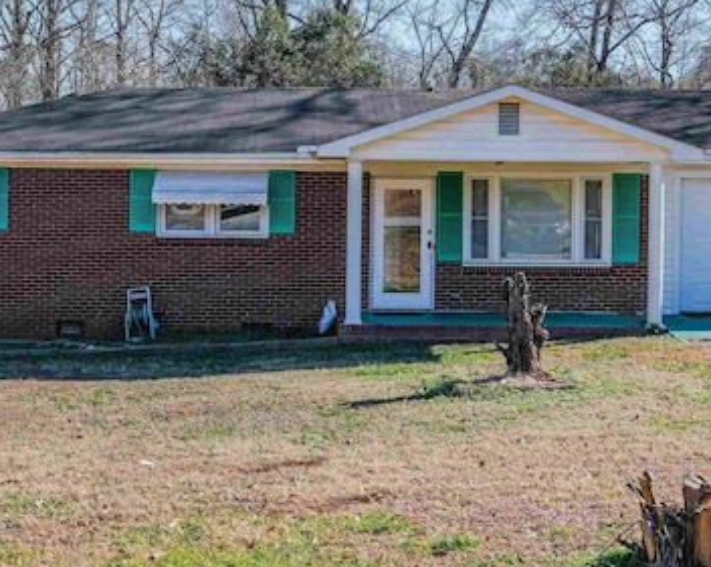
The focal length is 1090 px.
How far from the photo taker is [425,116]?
14.0m

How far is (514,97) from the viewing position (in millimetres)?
13975

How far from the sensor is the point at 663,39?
33.9 meters

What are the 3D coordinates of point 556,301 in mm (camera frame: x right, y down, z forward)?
(2877, 251, 15873)

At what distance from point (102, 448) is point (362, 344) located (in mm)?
5976

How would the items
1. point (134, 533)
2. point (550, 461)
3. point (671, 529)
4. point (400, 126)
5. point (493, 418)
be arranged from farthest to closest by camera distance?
point (400, 126) > point (493, 418) > point (550, 461) > point (134, 533) > point (671, 529)

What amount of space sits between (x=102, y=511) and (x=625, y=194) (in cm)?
1073

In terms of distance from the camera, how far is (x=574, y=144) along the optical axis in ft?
46.3

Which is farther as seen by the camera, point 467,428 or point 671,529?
point 467,428

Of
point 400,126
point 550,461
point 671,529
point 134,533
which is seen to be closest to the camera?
point 671,529

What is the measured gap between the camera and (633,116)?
17.7 metres

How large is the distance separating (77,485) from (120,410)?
9.59 ft

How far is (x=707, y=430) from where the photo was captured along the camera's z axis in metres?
8.84

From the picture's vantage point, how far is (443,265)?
52.0 ft

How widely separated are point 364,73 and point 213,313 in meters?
13.6

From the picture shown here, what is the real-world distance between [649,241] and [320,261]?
4.50 metres

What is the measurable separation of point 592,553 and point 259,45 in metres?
23.4

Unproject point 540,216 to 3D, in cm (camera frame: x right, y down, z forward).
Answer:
(267, -97, 1590)

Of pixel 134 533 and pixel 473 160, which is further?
pixel 473 160

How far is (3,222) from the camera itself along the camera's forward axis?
1523 centimetres

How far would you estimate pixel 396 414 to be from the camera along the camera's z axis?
386 inches

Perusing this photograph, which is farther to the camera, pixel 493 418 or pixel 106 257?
pixel 106 257

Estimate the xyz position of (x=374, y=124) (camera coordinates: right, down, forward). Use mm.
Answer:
(293, -2440, 16630)
